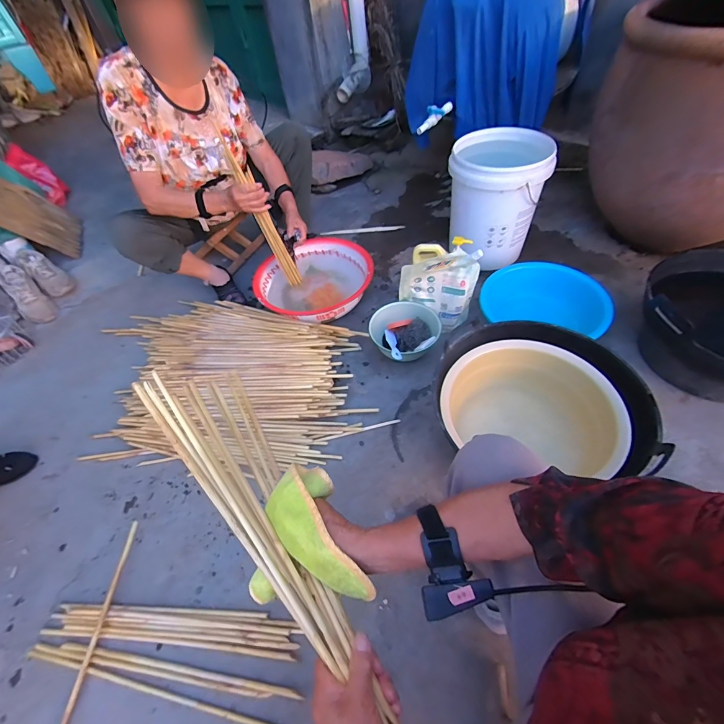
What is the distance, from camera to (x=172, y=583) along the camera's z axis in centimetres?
73.7

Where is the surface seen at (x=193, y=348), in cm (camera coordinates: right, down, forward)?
(-49.8, -3.9, 104.6)

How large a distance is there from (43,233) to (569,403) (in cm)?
181.1

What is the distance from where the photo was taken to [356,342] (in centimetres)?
106.6

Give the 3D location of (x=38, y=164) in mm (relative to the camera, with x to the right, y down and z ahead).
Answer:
(-1375, -839, 1507)

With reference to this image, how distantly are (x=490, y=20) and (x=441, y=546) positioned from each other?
139.8 cm

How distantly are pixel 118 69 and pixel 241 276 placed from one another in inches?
25.87

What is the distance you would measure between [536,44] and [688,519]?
1362 millimetres

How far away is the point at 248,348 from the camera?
1.024 metres

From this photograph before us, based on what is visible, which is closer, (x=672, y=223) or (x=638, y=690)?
(x=638, y=690)

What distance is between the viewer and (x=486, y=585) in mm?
350

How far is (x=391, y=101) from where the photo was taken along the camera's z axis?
1.709 m

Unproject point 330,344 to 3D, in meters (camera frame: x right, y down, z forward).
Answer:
(-0.091, -0.050, 1.032)

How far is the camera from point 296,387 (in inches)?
36.19

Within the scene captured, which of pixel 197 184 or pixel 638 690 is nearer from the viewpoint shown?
pixel 638 690

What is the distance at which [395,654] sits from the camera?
0.618 m

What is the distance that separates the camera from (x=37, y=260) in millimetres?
1240

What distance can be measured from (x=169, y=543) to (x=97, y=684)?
23.8 cm

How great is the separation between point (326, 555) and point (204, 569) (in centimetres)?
55.1

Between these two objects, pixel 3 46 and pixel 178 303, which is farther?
pixel 3 46

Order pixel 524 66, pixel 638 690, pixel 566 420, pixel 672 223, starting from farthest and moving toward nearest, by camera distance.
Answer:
pixel 524 66 → pixel 672 223 → pixel 566 420 → pixel 638 690

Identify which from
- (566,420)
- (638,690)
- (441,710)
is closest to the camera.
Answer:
(638,690)

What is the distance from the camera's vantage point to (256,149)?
1.078m
